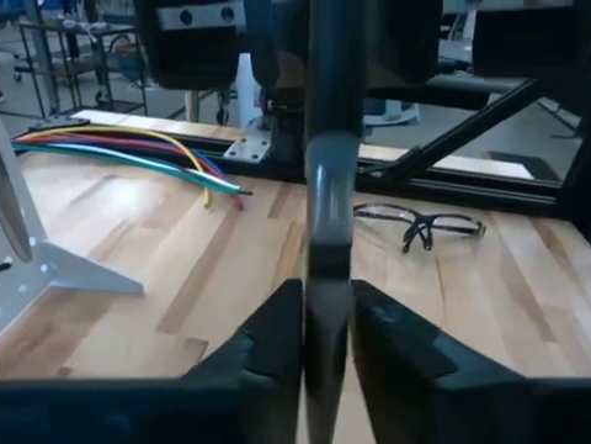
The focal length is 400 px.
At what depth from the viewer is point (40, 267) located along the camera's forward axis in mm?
305

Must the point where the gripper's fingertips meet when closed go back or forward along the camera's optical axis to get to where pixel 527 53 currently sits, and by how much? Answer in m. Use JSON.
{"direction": "forward", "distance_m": 0.049}

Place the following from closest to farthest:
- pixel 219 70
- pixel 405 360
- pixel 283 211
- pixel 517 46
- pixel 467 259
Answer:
1. pixel 405 360
2. pixel 517 46
3. pixel 219 70
4. pixel 467 259
5. pixel 283 211

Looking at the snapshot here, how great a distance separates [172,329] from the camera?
11.69 inches

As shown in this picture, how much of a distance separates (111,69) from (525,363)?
11.420ft

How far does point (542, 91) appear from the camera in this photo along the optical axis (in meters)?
0.422

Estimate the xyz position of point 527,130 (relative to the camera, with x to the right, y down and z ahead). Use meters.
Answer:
(1.991, -0.788, 3.436)

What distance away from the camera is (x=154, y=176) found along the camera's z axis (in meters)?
0.513

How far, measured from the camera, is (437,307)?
339mm

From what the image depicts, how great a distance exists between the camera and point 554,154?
2.937 meters

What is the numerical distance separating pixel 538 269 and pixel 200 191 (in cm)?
38.0

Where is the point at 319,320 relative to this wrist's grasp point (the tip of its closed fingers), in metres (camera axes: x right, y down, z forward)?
(-0.004, 0.000, -0.026)

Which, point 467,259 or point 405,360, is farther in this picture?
point 467,259

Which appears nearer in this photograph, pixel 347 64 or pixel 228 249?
pixel 347 64

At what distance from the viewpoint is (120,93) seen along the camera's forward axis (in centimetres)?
335.2

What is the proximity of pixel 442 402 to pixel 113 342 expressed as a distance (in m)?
0.280

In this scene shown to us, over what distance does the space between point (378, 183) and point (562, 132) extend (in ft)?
12.195

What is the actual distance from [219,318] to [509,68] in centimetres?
25.0

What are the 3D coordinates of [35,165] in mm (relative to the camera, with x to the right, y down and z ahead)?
(-340, -73, 512)

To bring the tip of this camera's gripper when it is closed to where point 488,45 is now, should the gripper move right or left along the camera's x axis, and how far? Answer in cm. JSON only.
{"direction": "right", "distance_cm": 7.0}

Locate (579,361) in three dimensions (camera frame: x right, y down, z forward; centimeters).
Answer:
(21.3, 10.5, 29.8)

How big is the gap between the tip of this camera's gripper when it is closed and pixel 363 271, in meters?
0.272

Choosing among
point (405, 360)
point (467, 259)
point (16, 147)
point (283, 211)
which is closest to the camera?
point (405, 360)

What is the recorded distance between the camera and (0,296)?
0.879 feet

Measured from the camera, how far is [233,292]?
1.107 ft

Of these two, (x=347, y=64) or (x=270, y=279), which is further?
(x=270, y=279)

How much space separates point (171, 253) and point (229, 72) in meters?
0.233
